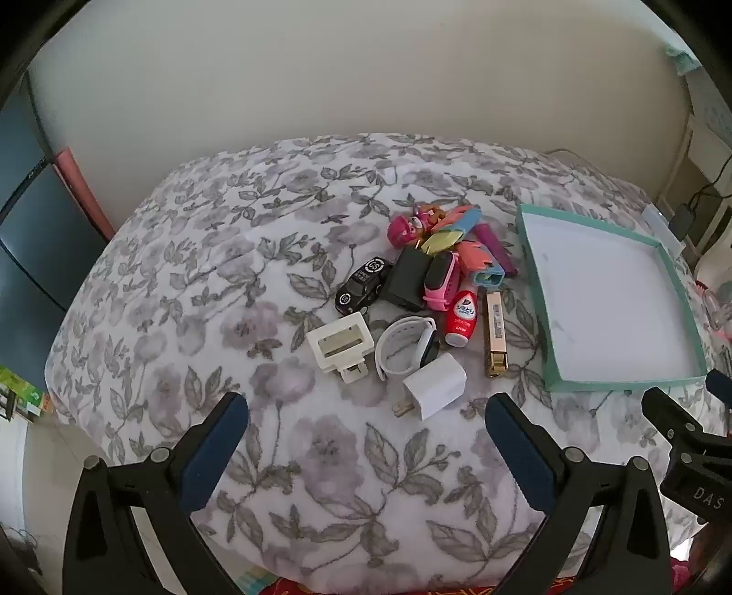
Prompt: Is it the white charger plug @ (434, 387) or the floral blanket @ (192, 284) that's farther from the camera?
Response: floral blanket

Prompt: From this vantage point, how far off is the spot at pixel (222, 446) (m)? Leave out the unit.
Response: 0.082

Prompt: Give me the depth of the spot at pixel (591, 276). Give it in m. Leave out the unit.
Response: 0.266

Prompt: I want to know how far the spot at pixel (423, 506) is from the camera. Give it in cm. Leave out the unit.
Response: 17.9

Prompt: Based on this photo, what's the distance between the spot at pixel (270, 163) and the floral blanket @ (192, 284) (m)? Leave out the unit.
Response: 0.312

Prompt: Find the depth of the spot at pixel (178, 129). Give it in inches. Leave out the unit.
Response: 21.6

